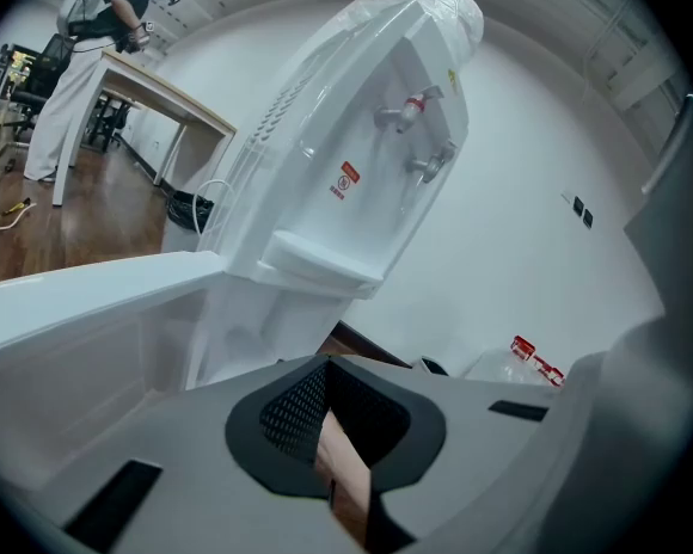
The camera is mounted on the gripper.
[request] Length of the straight line joining the spot at x=324, y=328 and the spot at x=393, y=147? In inches, please. Tell me briefly.
[reply] Around 15 in, point to point.
[request] does the spot at x=416, y=259 sit further than 40 in away from the lens
[reply] no
[request] Camera distance of the spot at x=221, y=167? In inches, please. Tell me briefly.
[reply] Roughly 34 in from the viewpoint.
[request] How far is the spot at x=325, y=155 located from the spot at x=416, y=259? In inches, please. Tell me briefly.
[reply] Approximately 27 in.
[request] the depth at the spot at x=276, y=338? In inches, please. Tell me briefly.
[reply] Roughly 19 in.
[request] Camera-to-spot at x=324, y=328 range? In inches, please. Tell me briefly.
[reply] 16 in from the camera.
[request] Compared to the spot at x=325, y=155, how much farther from the lens is the spot at x=386, y=172? In inches, please. Tell me briefly.
[reply] Estimated 3 in.
[request] Less than 20 in from the camera: is that where the spot at x=393, y=147 is?
[reply] yes
